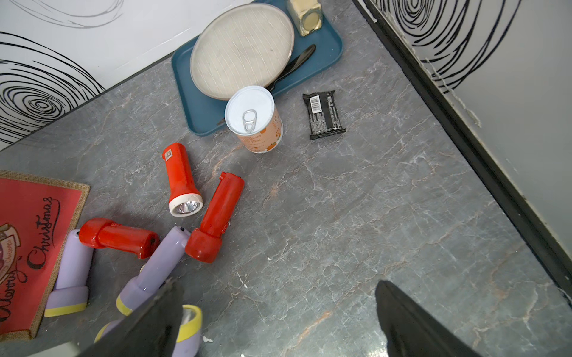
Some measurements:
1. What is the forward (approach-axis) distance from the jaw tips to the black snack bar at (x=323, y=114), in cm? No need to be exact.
About 26 cm.
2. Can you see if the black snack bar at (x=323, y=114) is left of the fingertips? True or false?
False.
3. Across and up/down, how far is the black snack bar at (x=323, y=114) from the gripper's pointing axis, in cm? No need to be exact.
7 cm to the right / 3 cm up.
